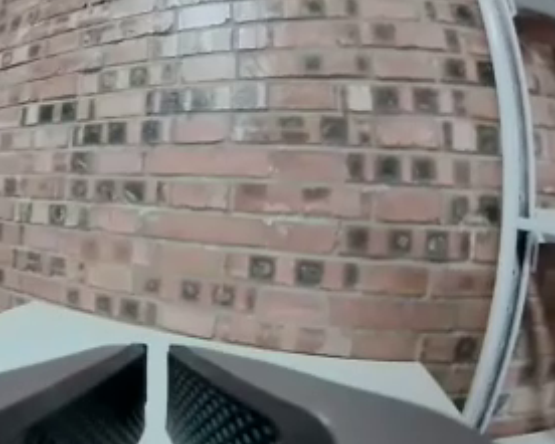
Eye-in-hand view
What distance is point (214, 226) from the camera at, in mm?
~551 mm.

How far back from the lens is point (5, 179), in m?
~0.547 m.

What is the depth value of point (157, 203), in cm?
~54.9 cm.

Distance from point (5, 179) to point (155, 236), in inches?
~17.9 in.

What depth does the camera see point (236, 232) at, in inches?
~21.7 in.

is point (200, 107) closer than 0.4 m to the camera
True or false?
False.

